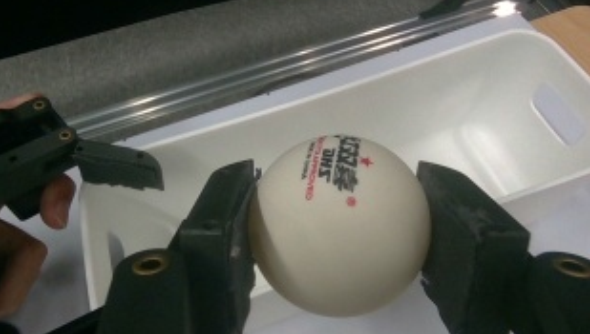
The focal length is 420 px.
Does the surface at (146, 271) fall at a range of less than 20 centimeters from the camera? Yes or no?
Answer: Yes
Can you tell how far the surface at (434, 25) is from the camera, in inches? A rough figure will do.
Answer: 51 inches
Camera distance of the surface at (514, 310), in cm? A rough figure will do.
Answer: 7 centimeters
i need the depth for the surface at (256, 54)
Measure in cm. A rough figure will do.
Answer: 132 centimeters
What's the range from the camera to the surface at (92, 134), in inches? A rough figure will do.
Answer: 47 inches
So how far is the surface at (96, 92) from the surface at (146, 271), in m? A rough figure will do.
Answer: 1.38 meters
